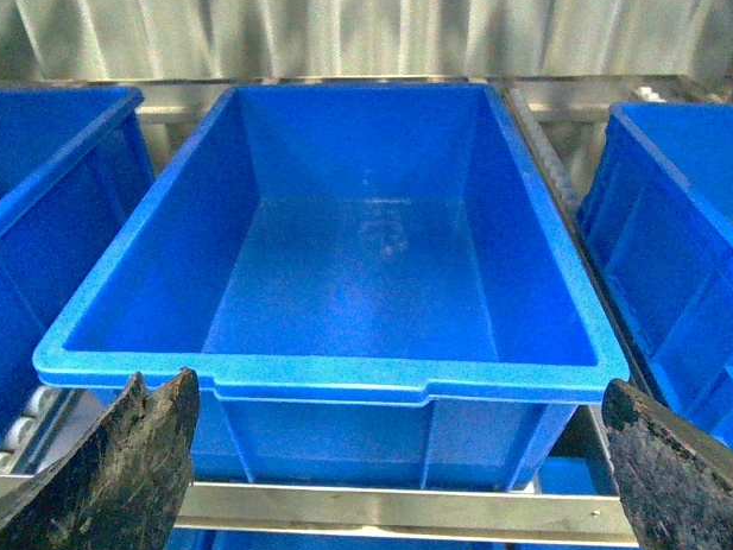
Given the spot at pixel x=229, y=146 and the spot at pixel x=433, y=190, the farther one from the lens is the spot at pixel x=433, y=190.
Looking through the camera, the spot at pixel x=695, y=492 is about 2.9 inches away.
Taking depth into account, the spot at pixel x=273, y=321 and the spot at pixel x=592, y=272 are 14.7 inches apart.
The scene depth at the spot at pixel x=247, y=254 is 24.8 inches.
